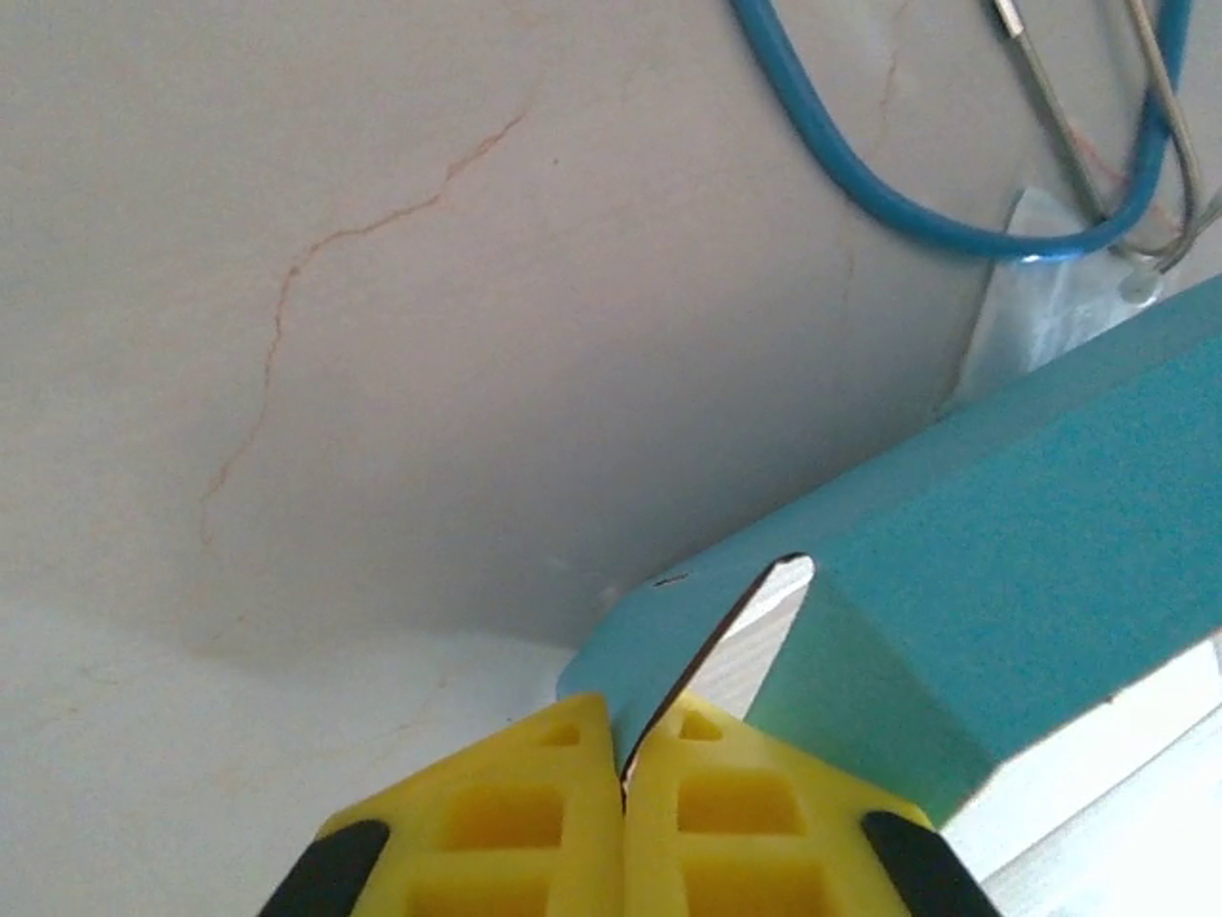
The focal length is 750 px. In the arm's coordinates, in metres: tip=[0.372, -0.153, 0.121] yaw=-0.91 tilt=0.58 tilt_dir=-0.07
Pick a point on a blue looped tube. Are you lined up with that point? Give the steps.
Blue looped tube: pixel (898, 211)
Where the gripper would land: (460, 589)
Offset right in the image ≈ 0.134 m
Offset up in the image ≈ 0.104 m
Image right, in the arm's axes = (cos(yaw), sin(yaw)) = (cos(-0.91), sin(-0.91)) = (0.614, -0.790)
Image up, in the arm's axes = (-sin(yaw), cos(yaw)) = (0.790, 0.614)
Move = offset right × image right + offset up × image up = 0.134 × (0.614, -0.790) + 0.104 × (0.790, 0.614) = (0.164, -0.042) m
Goal = tip + move = (0.372, -0.153) + (0.164, -0.042) = (0.536, -0.195) m
Length of the move = √(0.164² + (-0.042)²) = 0.169 m
Lined up (within 0.02 m)? 0.169 ≥ 0.02, so no
